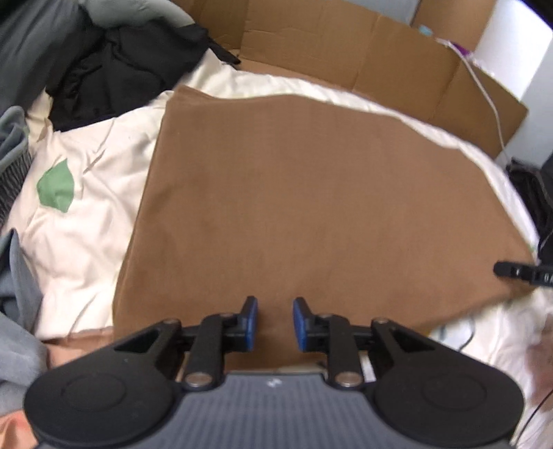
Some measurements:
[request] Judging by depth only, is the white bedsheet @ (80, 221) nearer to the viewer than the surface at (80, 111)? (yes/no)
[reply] yes
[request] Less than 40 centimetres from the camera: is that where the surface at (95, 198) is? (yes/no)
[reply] yes
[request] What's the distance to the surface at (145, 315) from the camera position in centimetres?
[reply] 14.8
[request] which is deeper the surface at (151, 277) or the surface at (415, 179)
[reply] surface at (415, 179)
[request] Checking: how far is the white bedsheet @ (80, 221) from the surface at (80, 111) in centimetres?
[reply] 19.3
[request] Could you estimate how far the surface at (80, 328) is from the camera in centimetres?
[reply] 13.4
